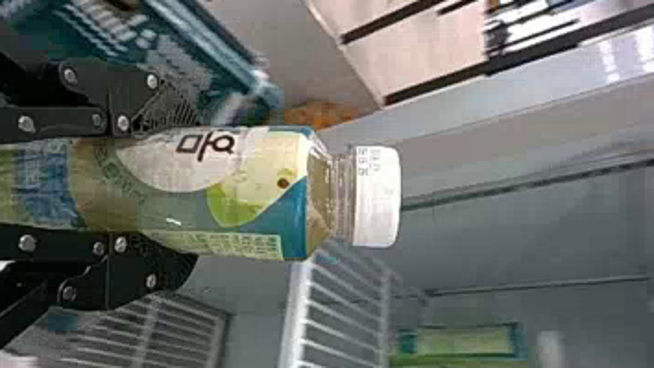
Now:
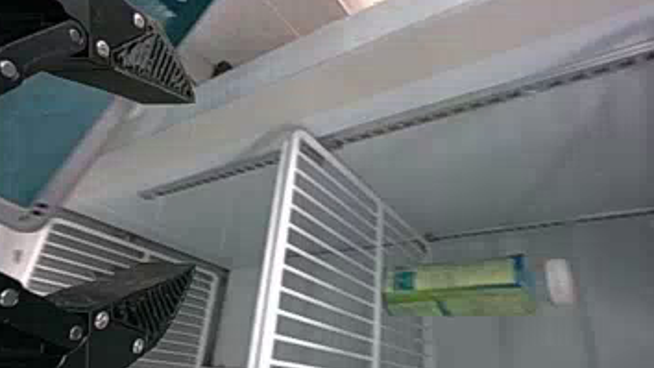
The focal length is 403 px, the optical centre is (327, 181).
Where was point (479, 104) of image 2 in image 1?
[476, 195]
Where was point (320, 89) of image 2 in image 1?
hidden
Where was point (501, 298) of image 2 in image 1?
[498, 366]
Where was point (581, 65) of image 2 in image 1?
[566, 171]
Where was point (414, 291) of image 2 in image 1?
[418, 354]
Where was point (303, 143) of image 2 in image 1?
hidden
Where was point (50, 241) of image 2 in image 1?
hidden
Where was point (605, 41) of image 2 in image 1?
[585, 154]
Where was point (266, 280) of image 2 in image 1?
[286, 356]
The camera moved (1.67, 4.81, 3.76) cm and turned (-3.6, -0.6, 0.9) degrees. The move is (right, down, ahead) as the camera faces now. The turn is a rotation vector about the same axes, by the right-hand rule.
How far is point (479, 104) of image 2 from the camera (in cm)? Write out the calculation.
In image 1: (476, 195)
Lens distortion: small
Without the rotation = (476, 195) rotated by (3.6, 0.6, -0.9) degrees = (481, 167)
Shift in y = 167 − 104 = 63 px
Pixels from centre = 167 − 181 = -14 px
Depth = (focal length × move down − pixels from centre × move ahead) / shift = (403 × 4.81 − (-14) × 3.76) / 63 = (1938.43 − (-52.64)) / 63 = 1991.07 / 63 = 31.6 cm
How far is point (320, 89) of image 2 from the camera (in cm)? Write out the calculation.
In image 1: hidden, so can't triangulate
Estimated depth ≈ 32.0 cm
